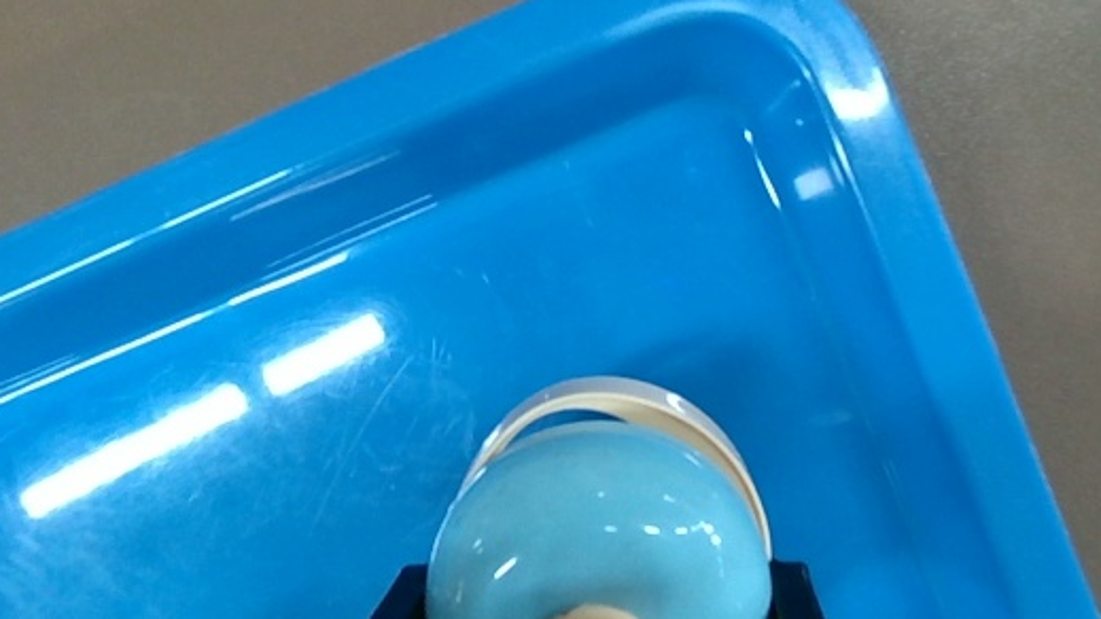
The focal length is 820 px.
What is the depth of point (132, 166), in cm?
19.2
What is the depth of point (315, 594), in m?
0.194
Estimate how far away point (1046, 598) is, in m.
0.155
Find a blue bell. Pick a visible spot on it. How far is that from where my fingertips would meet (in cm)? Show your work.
Where the fingertips would meet: pixel (602, 598), depth ≈ 16.4 cm
Blue bell: pixel (599, 598), depth ≈ 12.0 cm
Ahead = object depth - fingertip depth = 12.0 - 16.4 = -4.4 cm
Right of the fingertips ≈ 0.2 cm
Down from the fingertips ≈ -1.6 cm
Total distance = sqrt(ahead^2 + right^2 + down^2) = sqrt((-4.4)^2 + 0.2^2 + (-1.6)^2) = 4.7 cm
